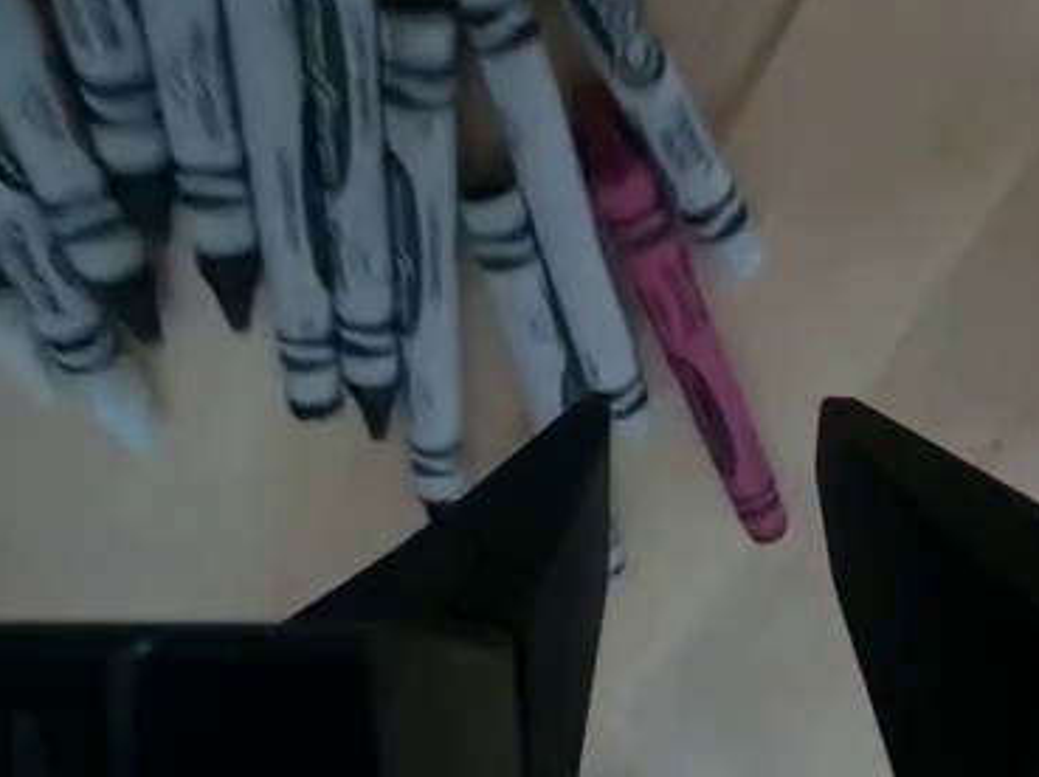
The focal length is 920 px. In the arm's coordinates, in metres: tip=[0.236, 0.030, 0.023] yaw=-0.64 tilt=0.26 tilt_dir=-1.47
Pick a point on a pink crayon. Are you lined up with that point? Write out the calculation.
Pink crayon: pixel (646, 243)
Going straight down, the gripper lands at: (669, 294)
Offset right in the picture ~ -0.004 m
Offset up in the picture ~ 0.010 m
Picture right, in the arm's axes = (cos(yaw), sin(yaw)) = (cos(-0.64), sin(-0.64)) = (0.802, -0.597)
Picture up, in the arm's axes = (-sin(yaw), cos(yaw)) = (0.597, 0.802)
Move = offset right * picture right + offset up * picture up = -0.004 * (0.802, -0.597) + 0.010 * (0.597, 0.802) = (0.003, 0.010) m
Goal = tip + move = (0.236, 0.030) + (0.003, 0.010) = (0.239, 0.040) m
Length of the move = sqrt(0.003**2 + 0.010**2) = 0.010 m
Lined up (within 0.02 m)? 0.010 < 0.02, so yes
